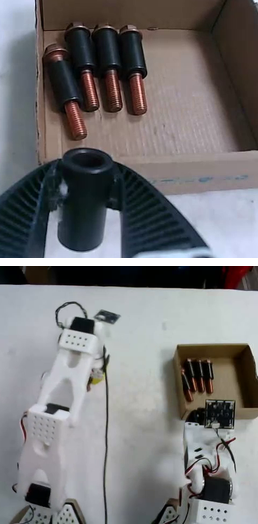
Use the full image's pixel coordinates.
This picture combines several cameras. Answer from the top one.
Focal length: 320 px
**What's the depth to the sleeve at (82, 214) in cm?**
approx. 12.3 centimetres

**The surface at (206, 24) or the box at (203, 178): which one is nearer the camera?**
the box at (203, 178)

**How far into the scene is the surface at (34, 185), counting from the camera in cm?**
approx. 11.1 centimetres

